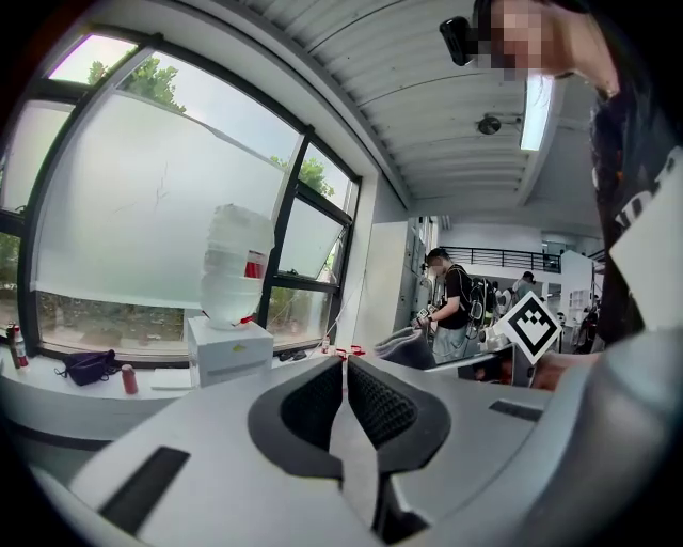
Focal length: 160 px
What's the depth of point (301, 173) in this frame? ~142.1cm
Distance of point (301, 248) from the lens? ~151.1cm
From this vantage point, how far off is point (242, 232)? ~53.8cm
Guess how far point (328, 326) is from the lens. ~192.8cm
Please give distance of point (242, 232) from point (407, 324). ~190.4cm
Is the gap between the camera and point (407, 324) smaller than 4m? yes
